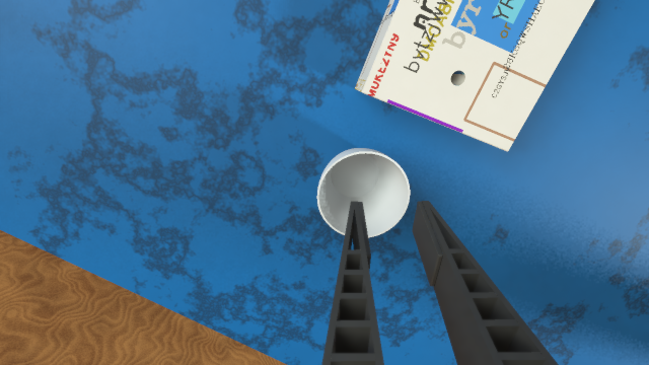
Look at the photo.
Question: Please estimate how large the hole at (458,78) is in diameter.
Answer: 0.8 cm.

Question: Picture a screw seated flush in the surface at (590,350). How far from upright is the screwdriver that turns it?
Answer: 0°.

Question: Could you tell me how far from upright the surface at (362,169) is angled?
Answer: 90°.

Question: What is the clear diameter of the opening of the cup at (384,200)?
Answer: 4.8 cm.

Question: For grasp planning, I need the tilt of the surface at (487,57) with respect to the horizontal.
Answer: 0°.

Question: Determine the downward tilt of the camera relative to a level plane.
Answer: 71°.

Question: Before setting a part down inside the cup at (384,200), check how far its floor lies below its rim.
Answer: 3.8 cm.

